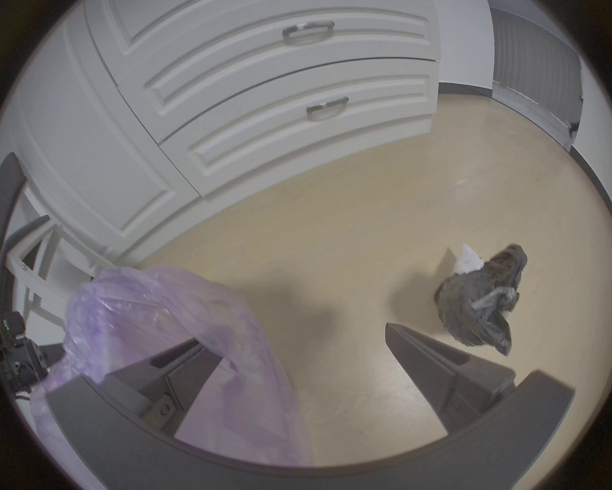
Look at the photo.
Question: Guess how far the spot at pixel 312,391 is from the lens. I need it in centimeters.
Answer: 19.4 centimeters

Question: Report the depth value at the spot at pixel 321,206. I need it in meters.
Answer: 0.377 meters

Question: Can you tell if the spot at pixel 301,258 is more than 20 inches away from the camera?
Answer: no

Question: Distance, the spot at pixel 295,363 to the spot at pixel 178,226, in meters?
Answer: 0.532 meters

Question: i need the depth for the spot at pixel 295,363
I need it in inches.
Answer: 8.8 inches

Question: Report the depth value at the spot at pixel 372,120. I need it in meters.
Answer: 0.371 meters

